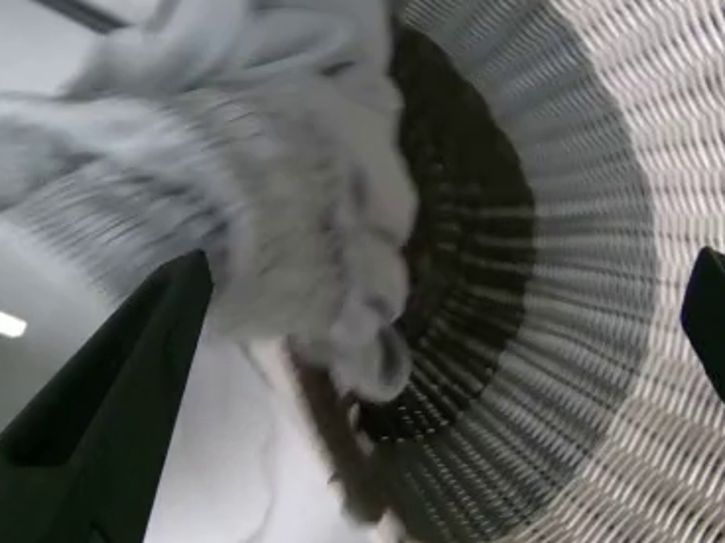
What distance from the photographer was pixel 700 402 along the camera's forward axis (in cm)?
43.7

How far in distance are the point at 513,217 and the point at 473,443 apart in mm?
220

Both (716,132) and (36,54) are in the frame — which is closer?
(716,132)

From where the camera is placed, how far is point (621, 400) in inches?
19.46

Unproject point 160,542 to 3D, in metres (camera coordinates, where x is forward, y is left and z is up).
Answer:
(0.691, 0.215, -0.290)

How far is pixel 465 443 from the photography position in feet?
1.946

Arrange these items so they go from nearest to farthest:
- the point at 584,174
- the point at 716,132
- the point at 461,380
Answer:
the point at 716,132 < the point at 584,174 < the point at 461,380

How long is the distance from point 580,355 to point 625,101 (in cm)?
21.8

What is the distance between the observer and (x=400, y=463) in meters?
0.584

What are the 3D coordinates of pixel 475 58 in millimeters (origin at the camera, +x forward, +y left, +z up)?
(537, -96, 180)

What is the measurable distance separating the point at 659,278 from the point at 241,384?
0.440 m

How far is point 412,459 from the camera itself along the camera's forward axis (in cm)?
59.2

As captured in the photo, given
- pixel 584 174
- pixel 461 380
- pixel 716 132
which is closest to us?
pixel 716 132

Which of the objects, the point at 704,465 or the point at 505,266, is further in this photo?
the point at 505,266

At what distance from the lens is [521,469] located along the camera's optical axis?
531 millimetres

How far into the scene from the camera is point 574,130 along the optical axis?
1.654 ft

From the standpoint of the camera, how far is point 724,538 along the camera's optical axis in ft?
1.249

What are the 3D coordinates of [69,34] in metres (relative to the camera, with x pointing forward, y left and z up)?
(0.603, 0.266, 0.217)

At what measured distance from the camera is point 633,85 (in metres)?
0.428

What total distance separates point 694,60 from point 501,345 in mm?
329

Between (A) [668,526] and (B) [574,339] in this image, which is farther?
(B) [574,339]

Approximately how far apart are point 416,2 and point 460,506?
0.417 metres

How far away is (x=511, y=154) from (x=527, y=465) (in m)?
0.279
